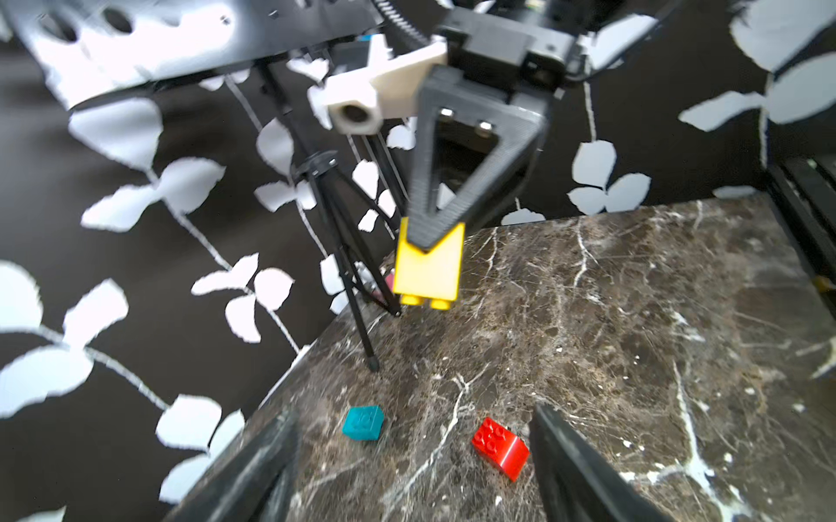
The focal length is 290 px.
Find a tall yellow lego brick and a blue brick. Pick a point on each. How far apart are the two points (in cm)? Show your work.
Tall yellow lego brick: at (428, 272), depth ≈ 14.9 cm
Blue brick: at (364, 421), depth ≈ 38.9 cm
Offset across the image ≈ 21.2 cm
Depth offset = 38.9 - 14.9 = 24.0 cm
Total distance = sqrt(offset across the image^2 + depth offset^2) = sqrt(21.2^2 + 24.0^2) = 32.0 cm
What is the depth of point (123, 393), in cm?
42.8
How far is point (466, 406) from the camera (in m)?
0.37
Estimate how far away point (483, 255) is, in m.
0.63
